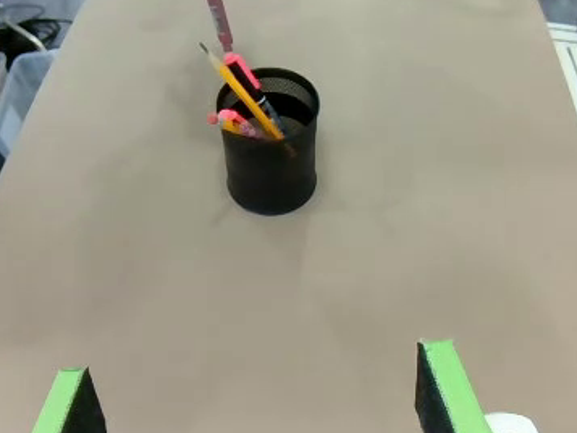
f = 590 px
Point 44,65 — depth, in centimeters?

185.9 centimeters

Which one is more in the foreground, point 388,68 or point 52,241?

Point 52,241

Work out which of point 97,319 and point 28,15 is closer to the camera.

Point 97,319

